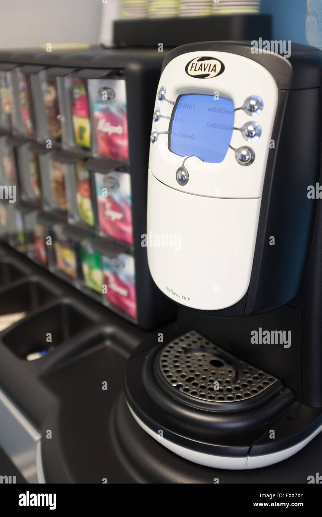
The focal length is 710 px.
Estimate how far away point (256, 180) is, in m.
0.69
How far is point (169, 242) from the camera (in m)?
0.76
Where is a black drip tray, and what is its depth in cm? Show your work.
Location: (211, 375)
Opposite edges: (156, 359), (275, 393)
Size in the image = sqrt((275 - 156)**2 + (393 - 359)**2) = 124 px
Real size ~ 14.8 cm
Depth = focal length * real size / size in the image = 710 * 14.8 / 124 = 84.7 cm
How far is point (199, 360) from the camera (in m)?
0.88
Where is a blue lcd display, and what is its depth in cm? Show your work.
Location: (202, 127)
Opposite edges: (193, 156), (212, 95)
Size in the image = sqrt((212 - 193)**2 + (156 - 95)**2) = 64 px
Real size ~ 6.4 cm
Depth = focal length * real size / size in the image = 710 * 6.4 / 64 = 71.0 cm
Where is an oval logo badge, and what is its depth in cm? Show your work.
Location: (205, 67)
Opposite edges: (185, 68), (224, 67)
Size in the image = sqrt((224 - 185)**2 + (68 - 67)**2) = 39 px
Real size ~ 3.9 cm
Depth = focal length * real size / size in the image = 710 * 3.9 / 39 = 71.0 cm
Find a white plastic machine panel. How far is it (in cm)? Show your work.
Location: (207, 177)
Opposite edges: (197, 307), (219, 53)
Size in the image = sqrt((219 - 197)**2 + (307 - 53)**2) = 255 px
Real size ~ 26.2 cm
Depth = focal length * real size / size in the image = 710 * 26.2 / 255 = 72.9 cm
